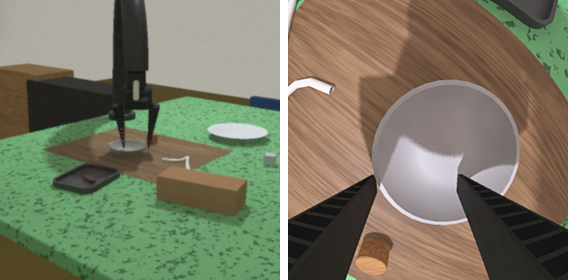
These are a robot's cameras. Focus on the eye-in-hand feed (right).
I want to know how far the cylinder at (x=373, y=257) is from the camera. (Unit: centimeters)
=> 11.8 centimeters
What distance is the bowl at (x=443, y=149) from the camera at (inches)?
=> 4.9 inches
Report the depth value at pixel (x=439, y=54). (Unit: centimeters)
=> 11.4 centimeters
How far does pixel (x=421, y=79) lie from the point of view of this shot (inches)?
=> 4.6 inches
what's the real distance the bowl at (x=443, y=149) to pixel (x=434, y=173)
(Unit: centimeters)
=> 2.0 centimeters
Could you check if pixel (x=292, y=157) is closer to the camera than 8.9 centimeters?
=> no
